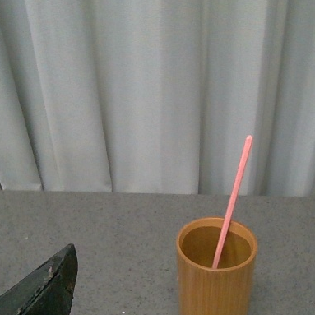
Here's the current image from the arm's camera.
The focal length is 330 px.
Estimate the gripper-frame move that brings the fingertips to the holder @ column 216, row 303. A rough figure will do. Right 3 centimeters, down 20 centimeters, forward 15 centimeters
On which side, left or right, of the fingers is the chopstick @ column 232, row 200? Right
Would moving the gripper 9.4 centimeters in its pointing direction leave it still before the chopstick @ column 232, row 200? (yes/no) Yes
